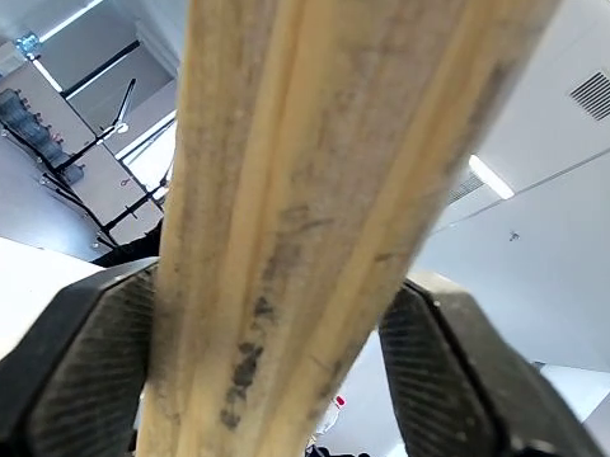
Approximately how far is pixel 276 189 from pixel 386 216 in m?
0.017

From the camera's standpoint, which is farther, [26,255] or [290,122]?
[26,255]

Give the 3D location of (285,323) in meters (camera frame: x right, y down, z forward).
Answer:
(-0.004, 0.017, 0.067)

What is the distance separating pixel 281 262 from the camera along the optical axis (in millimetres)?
63

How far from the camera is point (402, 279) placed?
0.218 ft

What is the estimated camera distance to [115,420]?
2.55 inches

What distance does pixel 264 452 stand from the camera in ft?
0.285

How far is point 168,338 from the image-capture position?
0.073 meters

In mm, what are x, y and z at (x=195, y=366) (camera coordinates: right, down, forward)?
(-22, 27, 73)

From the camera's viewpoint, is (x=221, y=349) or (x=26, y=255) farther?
(x=26, y=255)

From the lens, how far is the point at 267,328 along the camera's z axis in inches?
2.68

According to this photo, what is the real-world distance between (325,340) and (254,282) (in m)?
0.017

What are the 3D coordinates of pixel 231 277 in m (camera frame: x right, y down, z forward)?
(-0.013, 0.008, 0.065)

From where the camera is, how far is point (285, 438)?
0.082 m

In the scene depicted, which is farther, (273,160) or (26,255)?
(26,255)

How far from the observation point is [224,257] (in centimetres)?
6.4

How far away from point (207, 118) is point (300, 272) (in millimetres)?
28

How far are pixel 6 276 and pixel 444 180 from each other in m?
0.796

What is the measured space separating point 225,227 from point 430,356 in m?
0.041

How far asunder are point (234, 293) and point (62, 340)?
0.089 ft

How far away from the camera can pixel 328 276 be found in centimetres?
6.4
